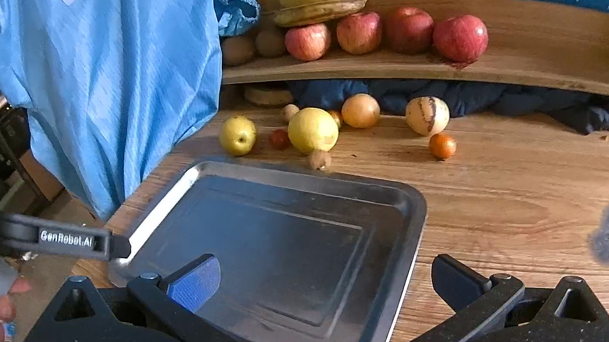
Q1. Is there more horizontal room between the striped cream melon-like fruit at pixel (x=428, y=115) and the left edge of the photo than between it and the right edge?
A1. Yes

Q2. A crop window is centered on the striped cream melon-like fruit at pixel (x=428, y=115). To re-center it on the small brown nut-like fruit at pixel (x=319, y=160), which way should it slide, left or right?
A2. Left

